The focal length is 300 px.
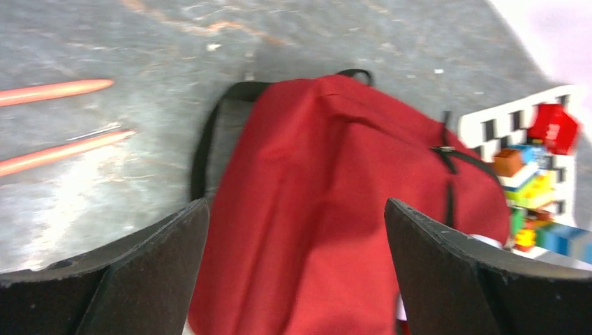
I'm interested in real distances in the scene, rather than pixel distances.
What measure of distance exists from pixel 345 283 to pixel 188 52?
26.6cm

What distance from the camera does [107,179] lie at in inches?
11.26

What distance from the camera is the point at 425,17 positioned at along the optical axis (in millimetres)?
420

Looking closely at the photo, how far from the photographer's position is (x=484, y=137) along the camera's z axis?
1.662 ft

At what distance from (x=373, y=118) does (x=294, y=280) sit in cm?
16.3

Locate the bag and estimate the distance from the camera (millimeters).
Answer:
(335, 174), 268 millimeters

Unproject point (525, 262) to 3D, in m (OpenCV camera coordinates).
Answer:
(0.055, 0.023, 0.073)

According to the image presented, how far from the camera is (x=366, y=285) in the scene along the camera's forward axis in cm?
25.9

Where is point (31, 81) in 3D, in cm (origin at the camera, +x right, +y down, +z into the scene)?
(-22.7, -7.4, 25.3)

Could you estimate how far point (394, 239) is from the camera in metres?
0.133

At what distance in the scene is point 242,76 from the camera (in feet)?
1.070

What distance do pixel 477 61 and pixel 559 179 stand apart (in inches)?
14.05

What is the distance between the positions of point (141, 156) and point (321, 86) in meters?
0.188

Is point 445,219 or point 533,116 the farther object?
point 533,116

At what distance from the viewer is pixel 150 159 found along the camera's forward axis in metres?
0.299

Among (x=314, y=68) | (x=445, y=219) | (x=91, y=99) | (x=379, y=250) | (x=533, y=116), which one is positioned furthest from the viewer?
(x=533, y=116)

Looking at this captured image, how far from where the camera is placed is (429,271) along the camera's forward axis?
0.319 feet

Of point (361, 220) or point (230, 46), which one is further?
point (230, 46)
